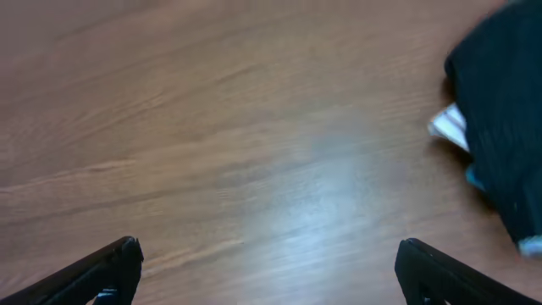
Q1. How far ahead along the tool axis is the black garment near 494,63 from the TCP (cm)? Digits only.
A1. 22.3

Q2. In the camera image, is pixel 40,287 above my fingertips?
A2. no

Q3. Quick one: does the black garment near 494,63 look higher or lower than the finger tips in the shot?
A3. higher

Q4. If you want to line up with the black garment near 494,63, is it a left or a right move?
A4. right

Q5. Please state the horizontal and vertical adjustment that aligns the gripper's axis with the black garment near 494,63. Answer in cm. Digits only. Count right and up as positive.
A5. (23.1, 3.7)

